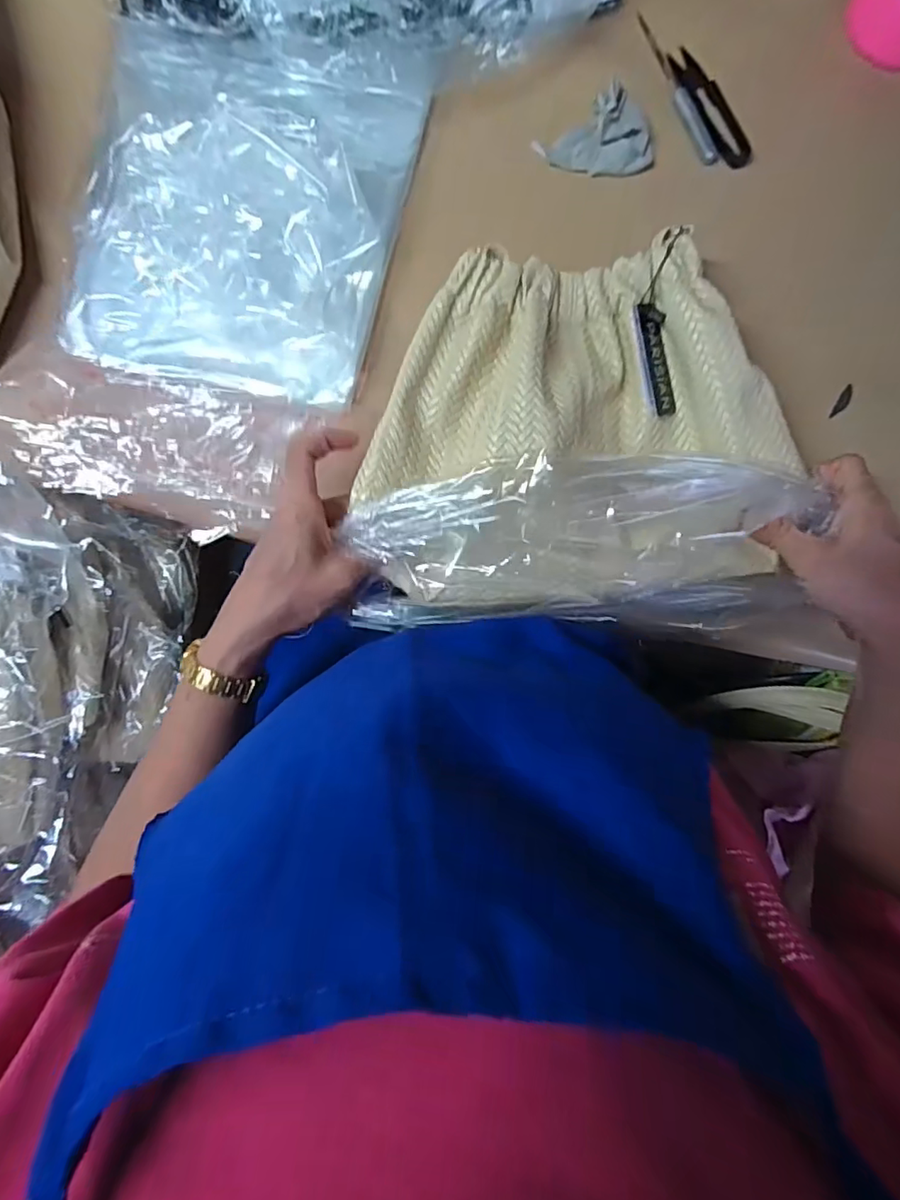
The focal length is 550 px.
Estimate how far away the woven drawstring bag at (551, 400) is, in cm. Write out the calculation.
Opposite edges: (352, 486), (812, 486)
True size ≈ 30.4 cm
Size in the image = 812 - 352 = 460 px
Distance from the camera = focal length * true size / size in the image = 550 * 30.4 / 460 = 36.3 cm
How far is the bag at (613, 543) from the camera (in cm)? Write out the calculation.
Opposite edges: (339, 527), (828, 524)
True size ≈ 31.5 cm
Size in the image = sqrt((828 - 339)^2 + (527 - 524)^2) = 489 px
Distance from the camera = focal length * true size / size in the image = 550 * 31.5 / 489 = 35.4 cm
